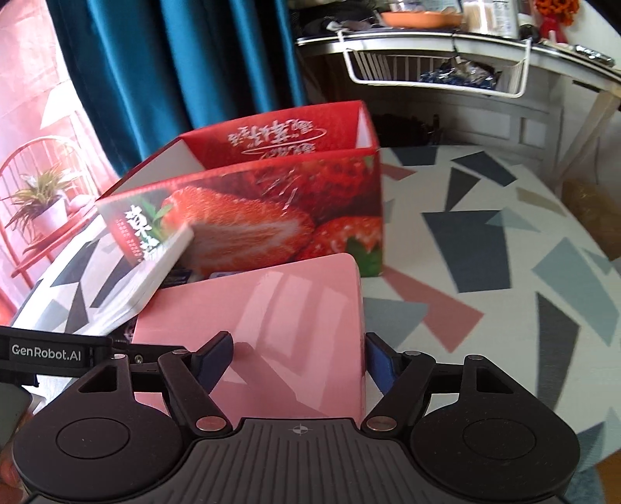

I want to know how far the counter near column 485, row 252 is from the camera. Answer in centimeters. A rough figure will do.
Approx. 27 cm.
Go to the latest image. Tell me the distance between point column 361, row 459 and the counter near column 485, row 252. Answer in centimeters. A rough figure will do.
Approx. 30 cm.
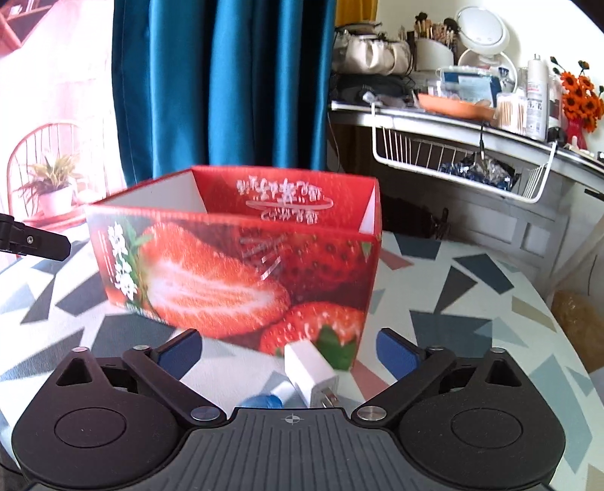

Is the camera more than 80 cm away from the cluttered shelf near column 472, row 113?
No.
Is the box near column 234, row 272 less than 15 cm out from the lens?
No.
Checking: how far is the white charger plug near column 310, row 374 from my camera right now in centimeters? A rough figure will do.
Approx. 19 cm.
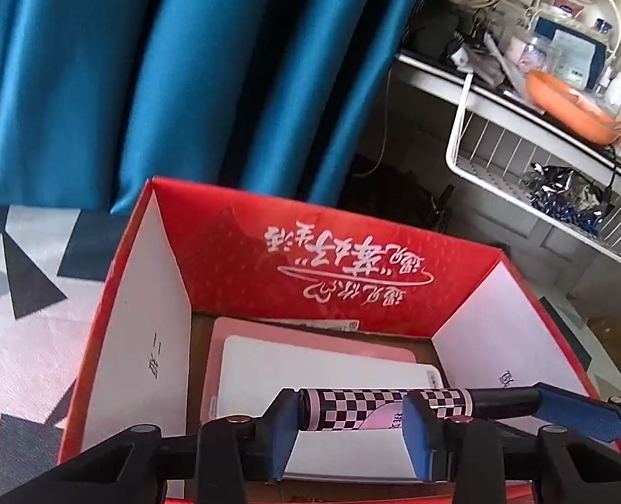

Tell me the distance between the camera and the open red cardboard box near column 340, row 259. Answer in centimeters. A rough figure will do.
Approx. 35 cm.
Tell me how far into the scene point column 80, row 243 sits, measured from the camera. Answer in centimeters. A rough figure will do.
Approx. 41 cm.
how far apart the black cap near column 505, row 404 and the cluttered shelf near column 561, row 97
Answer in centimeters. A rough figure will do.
Approx. 41 cm.
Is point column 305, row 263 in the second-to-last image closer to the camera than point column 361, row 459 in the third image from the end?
No.
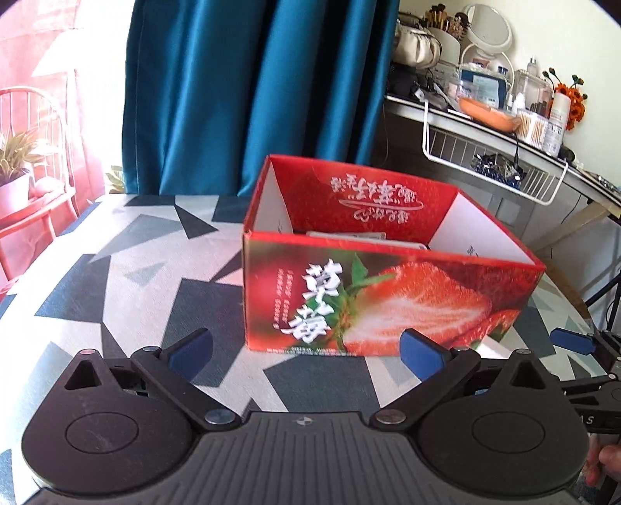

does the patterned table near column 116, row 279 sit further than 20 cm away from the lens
Yes.
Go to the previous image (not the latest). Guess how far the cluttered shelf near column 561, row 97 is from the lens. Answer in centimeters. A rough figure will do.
Approx. 43 cm.
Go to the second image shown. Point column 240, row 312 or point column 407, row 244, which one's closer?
Point column 240, row 312.
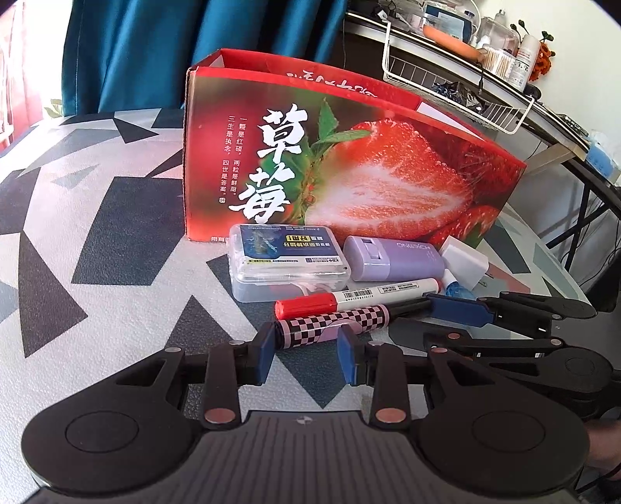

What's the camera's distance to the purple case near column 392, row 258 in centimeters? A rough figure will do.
Approx. 22 cm.
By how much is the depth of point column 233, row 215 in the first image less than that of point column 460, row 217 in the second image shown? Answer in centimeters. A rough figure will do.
68 cm.
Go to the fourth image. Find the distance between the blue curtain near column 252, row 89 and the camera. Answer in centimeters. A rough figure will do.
Approx. 43 cm.
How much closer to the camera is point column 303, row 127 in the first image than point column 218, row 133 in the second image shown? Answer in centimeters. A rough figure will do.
14 cm.
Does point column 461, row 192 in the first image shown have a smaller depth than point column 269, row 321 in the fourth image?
No.
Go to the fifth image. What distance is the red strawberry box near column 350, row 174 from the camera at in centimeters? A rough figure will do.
Approx. 20 cm.
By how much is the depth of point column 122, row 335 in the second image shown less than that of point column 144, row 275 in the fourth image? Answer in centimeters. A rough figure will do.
8 cm.
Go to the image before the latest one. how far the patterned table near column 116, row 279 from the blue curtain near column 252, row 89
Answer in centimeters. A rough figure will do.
Approx. 38 cm.
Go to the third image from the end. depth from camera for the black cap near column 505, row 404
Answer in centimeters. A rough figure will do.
Approx. 18 cm.
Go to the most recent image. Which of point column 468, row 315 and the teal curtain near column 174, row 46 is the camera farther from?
The teal curtain near column 174, row 46.
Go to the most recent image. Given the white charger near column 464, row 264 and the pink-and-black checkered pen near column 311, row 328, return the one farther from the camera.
The white charger.
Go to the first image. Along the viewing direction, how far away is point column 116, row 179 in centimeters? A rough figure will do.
Approx. 90 cm.
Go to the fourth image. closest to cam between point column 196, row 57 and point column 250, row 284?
Point column 250, row 284.
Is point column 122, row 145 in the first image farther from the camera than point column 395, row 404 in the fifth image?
Yes.
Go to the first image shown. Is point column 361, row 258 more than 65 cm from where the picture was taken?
No.
